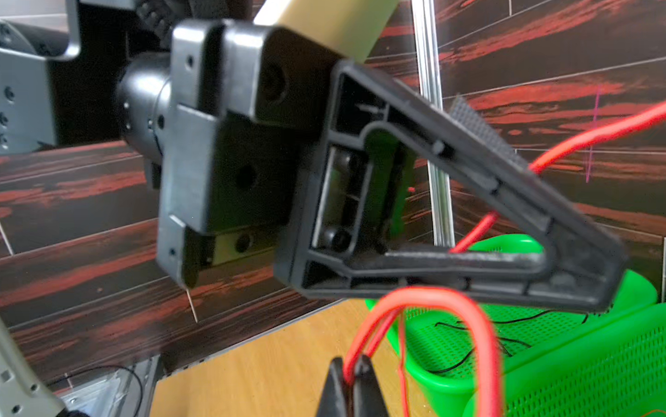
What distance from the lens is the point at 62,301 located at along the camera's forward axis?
0.60 metres

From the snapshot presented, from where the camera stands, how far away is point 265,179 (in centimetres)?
9.3

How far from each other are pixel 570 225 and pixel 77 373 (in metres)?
0.83

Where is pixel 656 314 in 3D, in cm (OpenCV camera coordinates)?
(39.5, 12.1, 36.0)

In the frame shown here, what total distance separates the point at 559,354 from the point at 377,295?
1.200 feet

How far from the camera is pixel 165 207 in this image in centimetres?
9.2

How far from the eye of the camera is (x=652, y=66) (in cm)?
36.8

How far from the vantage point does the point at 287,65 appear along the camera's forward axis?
0.237ft

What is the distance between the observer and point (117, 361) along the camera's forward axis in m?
0.65

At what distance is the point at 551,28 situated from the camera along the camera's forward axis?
471 millimetres

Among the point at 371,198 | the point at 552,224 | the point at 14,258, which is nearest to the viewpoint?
the point at 552,224

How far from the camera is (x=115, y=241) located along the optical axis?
0.60 meters

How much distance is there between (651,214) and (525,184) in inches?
20.93

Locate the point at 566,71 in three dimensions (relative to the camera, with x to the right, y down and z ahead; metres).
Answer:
(0.374, -0.205, 0.465)

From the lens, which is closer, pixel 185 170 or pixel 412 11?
pixel 185 170

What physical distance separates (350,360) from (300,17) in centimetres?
9.7

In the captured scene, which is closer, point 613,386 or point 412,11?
point 613,386
